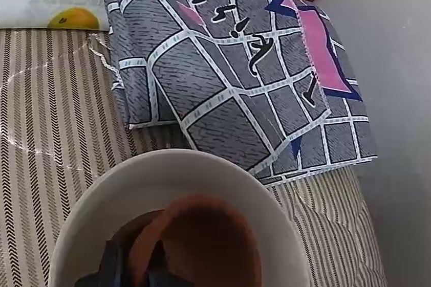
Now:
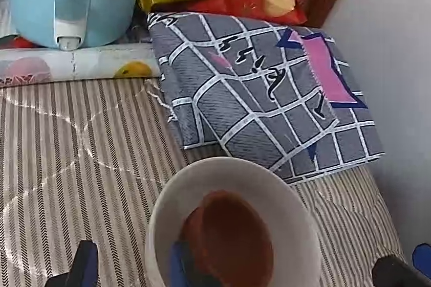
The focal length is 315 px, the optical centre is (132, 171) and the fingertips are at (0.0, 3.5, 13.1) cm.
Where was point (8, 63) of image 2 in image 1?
out of view
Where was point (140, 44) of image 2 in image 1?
out of view
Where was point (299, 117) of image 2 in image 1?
[285, 101]
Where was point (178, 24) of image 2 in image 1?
out of view
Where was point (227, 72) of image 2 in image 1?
[199, 29]
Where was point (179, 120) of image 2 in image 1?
[126, 89]
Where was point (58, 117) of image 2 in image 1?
out of view
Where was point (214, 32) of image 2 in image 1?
out of view
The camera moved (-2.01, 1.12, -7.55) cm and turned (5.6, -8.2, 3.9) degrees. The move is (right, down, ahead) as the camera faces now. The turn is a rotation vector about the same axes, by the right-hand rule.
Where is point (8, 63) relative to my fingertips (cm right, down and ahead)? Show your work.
Match in image 1: out of view, so can't triangulate
Depth by eye ~ 26.7 cm
Right of the camera ~ -11.6 cm
Down from the camera ~ -10.2 cm
From the fingertips = (right, down, depth) - fingertips = (-11.6, -10.2, 26.7) - (0.0, 3.5, 13.1) = (-11.6, -13.7, 13.6) cm
Is that point where the fingertips would close? no
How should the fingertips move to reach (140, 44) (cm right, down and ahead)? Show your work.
Match in image 1: out of view, so can't triangulate
Depth by eye ~ 31.0 cm
Right of the camera ~ 0.8 cm
Down from the camera ~ -13.3 cm
From the fingertips = (right, down, depth) - fingertips = (0.8, -13.3, 31.0) - (0.0, 3.5, 13.1) = (0.8, -16.8, 17.9) cm
Is that point where the fingertips would close? no
